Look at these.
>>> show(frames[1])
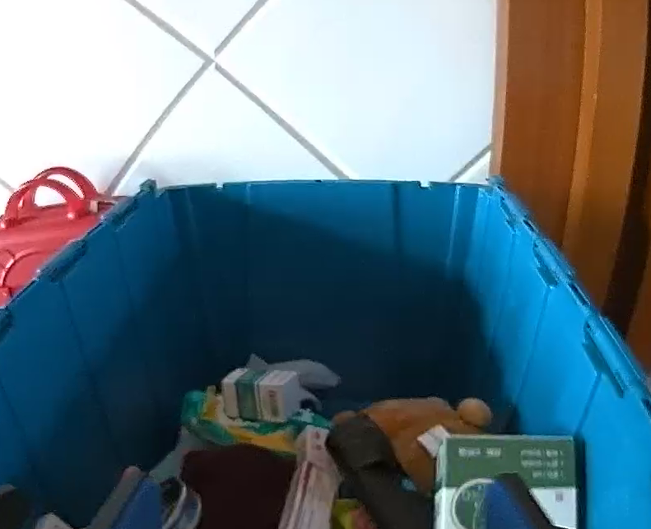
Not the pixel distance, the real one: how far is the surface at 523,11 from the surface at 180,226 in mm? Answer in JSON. {"value_mm": 521}
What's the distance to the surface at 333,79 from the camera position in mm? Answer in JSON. {"value_mm": 742}
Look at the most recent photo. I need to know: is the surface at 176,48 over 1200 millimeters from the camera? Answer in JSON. {"value": false}
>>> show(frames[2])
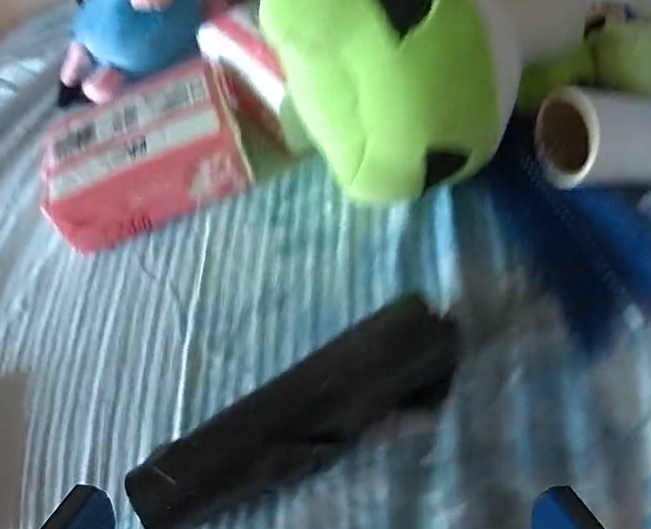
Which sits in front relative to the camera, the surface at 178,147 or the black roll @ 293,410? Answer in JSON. {"value": "black roll @ 293,410"}
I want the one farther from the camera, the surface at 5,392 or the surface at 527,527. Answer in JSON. {"value": "surface at 5,392"}
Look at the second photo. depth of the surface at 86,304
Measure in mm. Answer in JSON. {"value_mm": 260}
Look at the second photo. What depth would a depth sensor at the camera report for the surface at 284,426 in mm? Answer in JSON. {"value_mm": 180}
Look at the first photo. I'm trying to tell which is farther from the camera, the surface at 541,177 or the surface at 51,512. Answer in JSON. {"value": "surface at 541,177"}
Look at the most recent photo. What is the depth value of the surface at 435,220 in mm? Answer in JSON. {"value_mm": 250}
